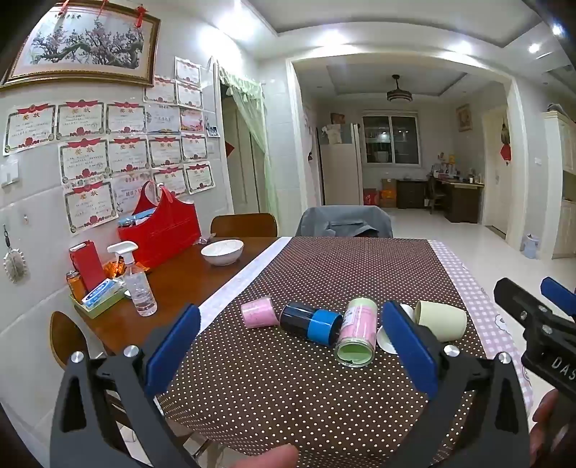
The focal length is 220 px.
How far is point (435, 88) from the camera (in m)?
2.87
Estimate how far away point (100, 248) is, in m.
0.71
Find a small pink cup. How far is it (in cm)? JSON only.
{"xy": [257, 311], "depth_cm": 42.9}
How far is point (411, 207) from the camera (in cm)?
430.9
